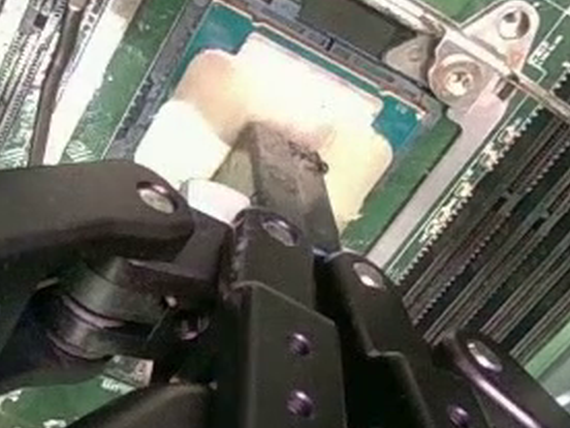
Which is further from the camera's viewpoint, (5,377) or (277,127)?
(277,127)

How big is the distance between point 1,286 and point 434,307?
0.118m

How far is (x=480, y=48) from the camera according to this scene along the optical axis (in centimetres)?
15.2

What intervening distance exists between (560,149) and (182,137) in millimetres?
76

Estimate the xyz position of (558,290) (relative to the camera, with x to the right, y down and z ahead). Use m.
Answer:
(0.060, 0.017, 0.186)

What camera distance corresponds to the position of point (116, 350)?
10.9 cm

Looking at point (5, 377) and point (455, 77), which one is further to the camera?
point (455, 77)

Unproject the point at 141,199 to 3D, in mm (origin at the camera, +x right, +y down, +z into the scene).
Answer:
(-20, -2, 110)

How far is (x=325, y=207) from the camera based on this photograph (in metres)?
0.143

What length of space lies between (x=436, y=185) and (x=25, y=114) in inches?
3.25

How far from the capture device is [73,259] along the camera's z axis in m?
0.098

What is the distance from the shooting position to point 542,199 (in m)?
0.173

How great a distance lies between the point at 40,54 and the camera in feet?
0.481

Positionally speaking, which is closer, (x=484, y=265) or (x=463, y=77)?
(x=463, y=77)

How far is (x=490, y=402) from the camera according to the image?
0.114m

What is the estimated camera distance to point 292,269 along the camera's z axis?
0.115 metres

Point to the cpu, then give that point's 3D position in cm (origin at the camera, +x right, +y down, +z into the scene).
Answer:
(271, 81), at (-0.3, -2.4, 14.7)

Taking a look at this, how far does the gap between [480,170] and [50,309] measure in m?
0.097
